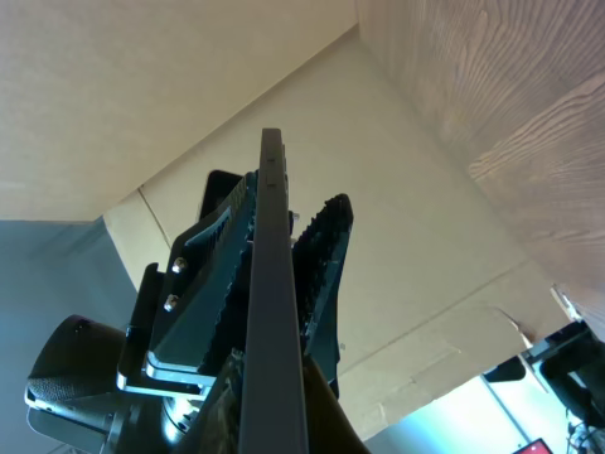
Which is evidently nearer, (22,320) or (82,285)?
(22,320)

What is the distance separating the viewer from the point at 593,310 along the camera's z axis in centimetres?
75.2

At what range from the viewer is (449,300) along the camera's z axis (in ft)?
2.884

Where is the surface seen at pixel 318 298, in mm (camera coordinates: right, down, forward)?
(6, 28, 161)

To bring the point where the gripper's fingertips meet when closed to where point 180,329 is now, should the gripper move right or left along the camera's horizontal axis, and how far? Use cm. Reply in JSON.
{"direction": "left", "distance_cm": 4.3}

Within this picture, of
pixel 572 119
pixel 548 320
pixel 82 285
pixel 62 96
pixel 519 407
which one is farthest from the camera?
pixel 519 407

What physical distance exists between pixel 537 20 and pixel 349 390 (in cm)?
76.6

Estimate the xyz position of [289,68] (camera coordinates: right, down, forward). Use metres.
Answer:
(-0.028, -0.323, 0.833)

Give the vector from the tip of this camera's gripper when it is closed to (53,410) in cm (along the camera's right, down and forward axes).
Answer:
(-13.7, 7.0, 13.0)

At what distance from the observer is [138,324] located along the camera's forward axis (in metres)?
0.190

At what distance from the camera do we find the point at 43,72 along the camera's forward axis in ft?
1.589

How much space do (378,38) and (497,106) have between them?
1.116 ft

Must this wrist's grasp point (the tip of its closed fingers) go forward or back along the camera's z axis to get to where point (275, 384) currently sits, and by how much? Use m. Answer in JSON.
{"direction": "back", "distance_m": 0.029}

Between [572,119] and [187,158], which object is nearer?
[572,119]

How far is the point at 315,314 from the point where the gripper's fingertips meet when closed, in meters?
0.069

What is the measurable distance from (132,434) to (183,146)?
0.724 m

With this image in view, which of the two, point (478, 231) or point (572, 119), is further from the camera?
point (478, 231)

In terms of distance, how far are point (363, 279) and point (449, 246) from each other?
19.5 cm

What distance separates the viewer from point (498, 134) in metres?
0.607

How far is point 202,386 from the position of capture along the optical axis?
0.176 m

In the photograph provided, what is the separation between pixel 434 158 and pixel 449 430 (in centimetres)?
306.5

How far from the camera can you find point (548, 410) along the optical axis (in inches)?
129.34

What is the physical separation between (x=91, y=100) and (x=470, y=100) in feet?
1.820

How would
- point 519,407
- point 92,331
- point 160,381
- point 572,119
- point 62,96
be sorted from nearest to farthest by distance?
point 160,381 → point 92,331 → point 572,119 → point 62,96 → point 519,407

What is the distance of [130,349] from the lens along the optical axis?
182mm

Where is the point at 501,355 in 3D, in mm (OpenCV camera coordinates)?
(406, 262, 852)

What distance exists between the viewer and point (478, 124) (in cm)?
64.9
